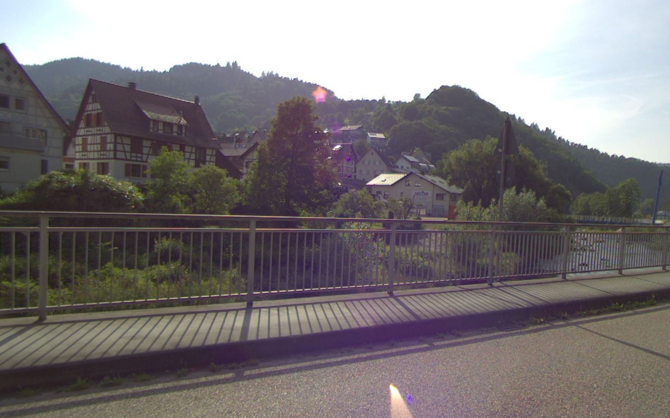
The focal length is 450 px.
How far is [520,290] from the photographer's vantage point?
7.99m

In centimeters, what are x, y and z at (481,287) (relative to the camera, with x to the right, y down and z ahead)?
(269, 138, 810)

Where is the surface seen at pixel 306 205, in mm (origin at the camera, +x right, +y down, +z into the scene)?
(-2488, -290, 39967)

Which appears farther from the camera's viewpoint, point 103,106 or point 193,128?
point 193,128

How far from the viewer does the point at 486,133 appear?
77521 millimetres

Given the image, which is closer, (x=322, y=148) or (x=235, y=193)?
(x=235, y=193)

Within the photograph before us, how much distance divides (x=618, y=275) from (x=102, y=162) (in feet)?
170

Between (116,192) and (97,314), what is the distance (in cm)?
1308

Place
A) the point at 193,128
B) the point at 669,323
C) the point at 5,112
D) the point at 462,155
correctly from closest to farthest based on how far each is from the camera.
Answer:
the point at 669,323 → the point at 5,112 → the point at 193,128 → the point at 462,155

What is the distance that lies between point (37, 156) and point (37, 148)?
77cm

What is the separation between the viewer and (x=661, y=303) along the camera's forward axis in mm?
8135

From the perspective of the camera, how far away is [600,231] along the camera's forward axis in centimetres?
1057

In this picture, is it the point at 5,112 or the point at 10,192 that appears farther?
the point at 5,112

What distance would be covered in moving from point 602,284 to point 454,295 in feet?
12.9

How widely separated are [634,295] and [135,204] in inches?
1346

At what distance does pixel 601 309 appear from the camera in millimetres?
7559

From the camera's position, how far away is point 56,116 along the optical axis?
4407cm

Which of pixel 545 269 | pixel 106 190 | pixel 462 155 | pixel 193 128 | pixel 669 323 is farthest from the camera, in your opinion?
pixel 462 155

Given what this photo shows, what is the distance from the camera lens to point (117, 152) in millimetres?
49974

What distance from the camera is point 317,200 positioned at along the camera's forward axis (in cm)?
4084

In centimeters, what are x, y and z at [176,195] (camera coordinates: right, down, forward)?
(-1465, -114, 4299)

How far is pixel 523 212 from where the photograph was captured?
183 feet

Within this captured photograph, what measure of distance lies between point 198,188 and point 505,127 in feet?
108
